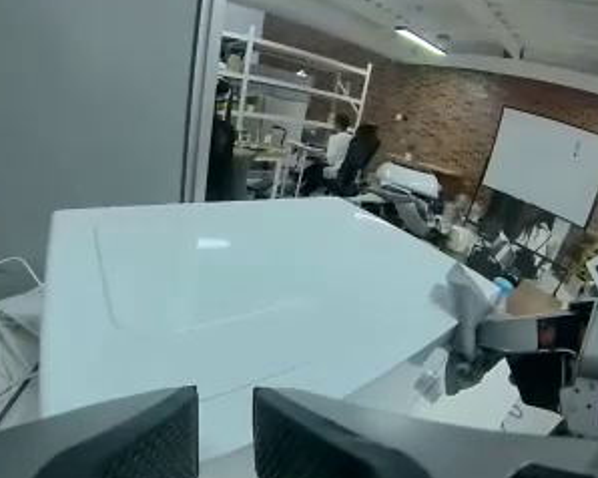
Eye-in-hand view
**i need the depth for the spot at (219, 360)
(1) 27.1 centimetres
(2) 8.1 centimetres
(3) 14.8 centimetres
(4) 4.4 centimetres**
(3)

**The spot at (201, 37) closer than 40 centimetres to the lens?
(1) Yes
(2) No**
(2)

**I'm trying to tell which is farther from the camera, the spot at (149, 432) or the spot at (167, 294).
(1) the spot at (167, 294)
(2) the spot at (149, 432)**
(1)

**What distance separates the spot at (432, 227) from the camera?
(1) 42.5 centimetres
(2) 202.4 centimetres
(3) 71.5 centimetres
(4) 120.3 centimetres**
(4)

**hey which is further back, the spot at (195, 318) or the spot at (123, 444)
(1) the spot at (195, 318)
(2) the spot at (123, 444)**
(1)

